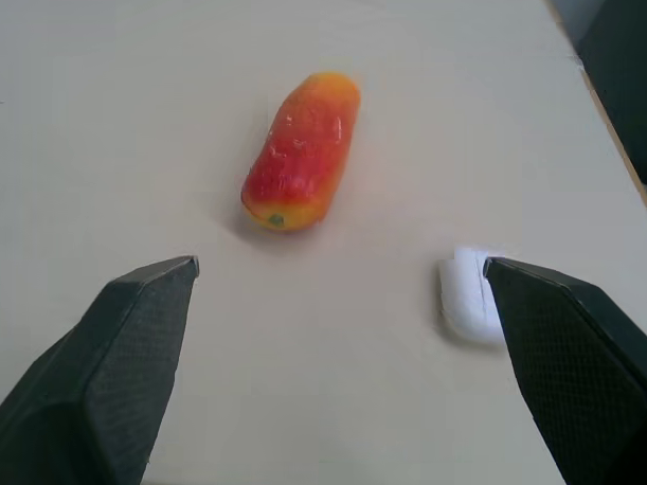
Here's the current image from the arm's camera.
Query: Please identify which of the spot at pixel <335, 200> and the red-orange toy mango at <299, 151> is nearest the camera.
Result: the red-orange toy mango at <299, 151>
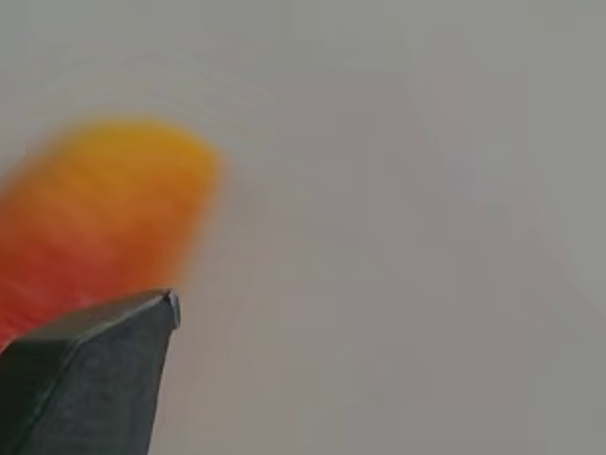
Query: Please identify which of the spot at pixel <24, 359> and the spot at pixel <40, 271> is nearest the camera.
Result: the spot at pixel <24, 359>
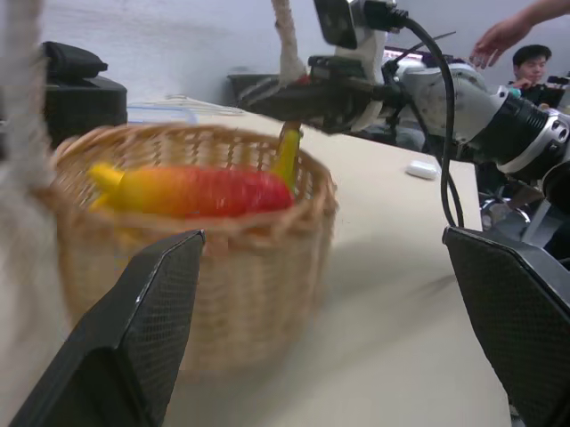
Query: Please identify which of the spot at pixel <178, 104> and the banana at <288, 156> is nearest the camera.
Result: the banana at <288, 156>
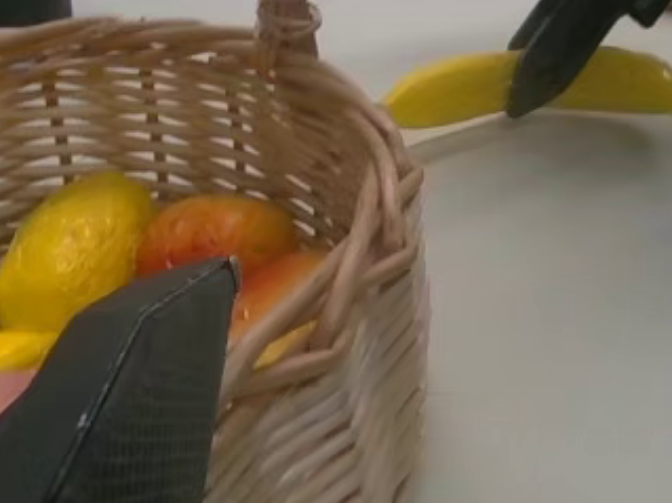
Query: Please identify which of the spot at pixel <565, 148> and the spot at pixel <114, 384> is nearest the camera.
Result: the spot at pixel <114, 384>
